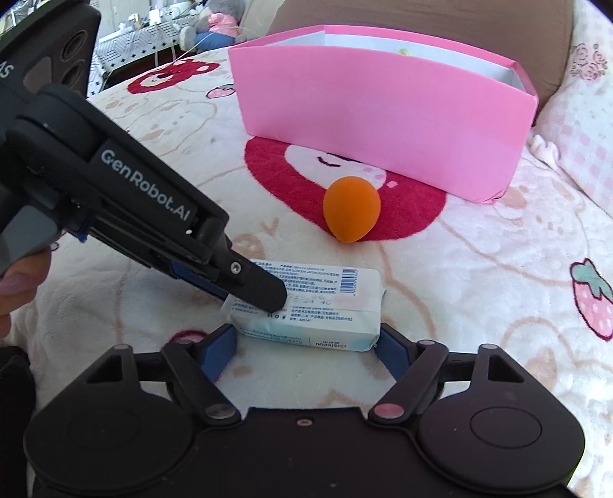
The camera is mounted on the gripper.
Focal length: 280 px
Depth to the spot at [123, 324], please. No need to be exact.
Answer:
About 148 millimetres
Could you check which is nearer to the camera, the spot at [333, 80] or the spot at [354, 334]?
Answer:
The spot at [354, 334]
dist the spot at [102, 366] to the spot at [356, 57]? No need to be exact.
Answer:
About 240 millimetres
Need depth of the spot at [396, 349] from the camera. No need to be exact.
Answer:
About 111 millimetres
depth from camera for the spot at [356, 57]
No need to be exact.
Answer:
About 173 millimetres
